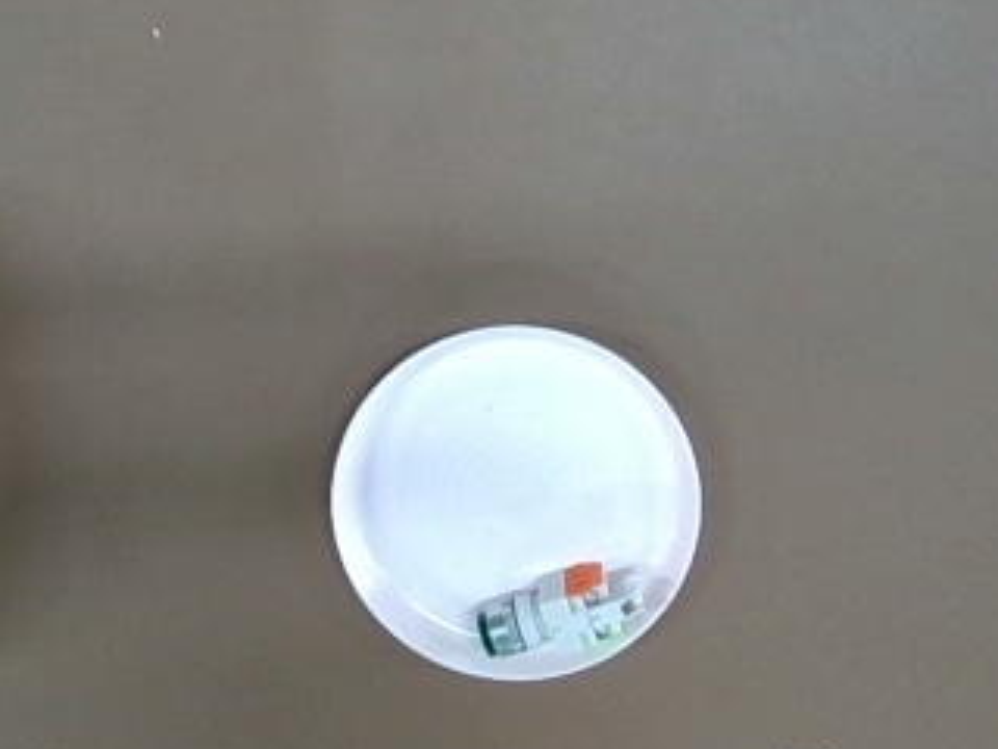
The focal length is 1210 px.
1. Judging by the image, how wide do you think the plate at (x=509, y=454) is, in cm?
18cm
